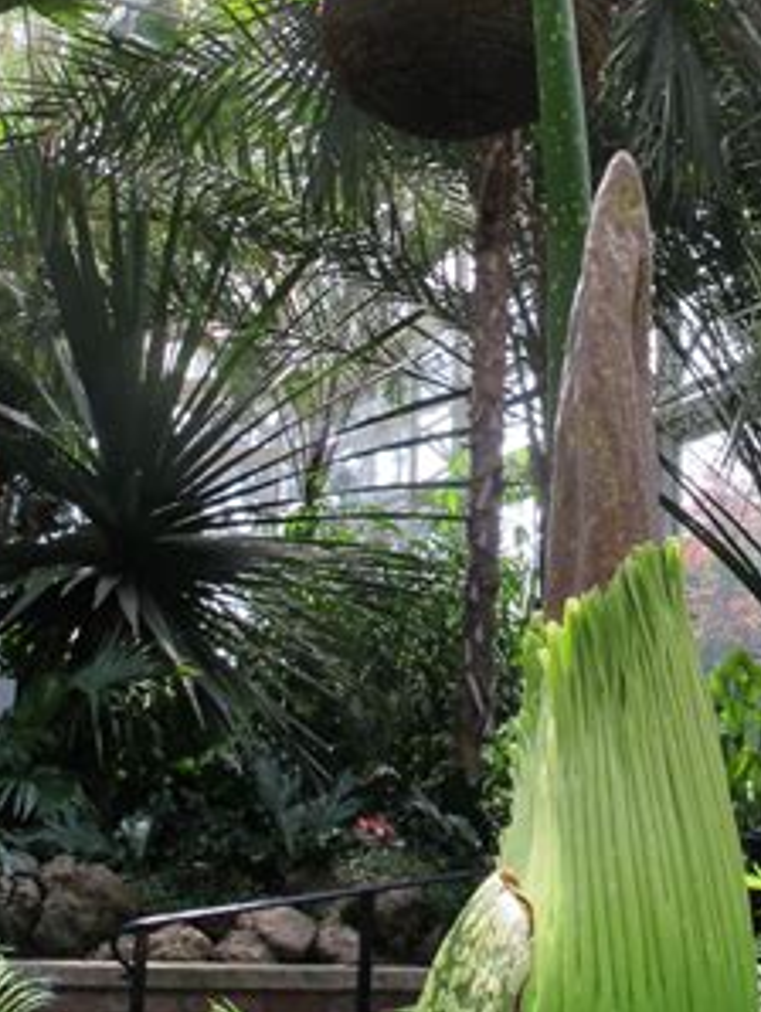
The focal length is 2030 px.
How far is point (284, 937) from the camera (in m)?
5.641
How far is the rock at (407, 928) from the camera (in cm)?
572.3
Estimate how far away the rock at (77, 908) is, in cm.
552.3
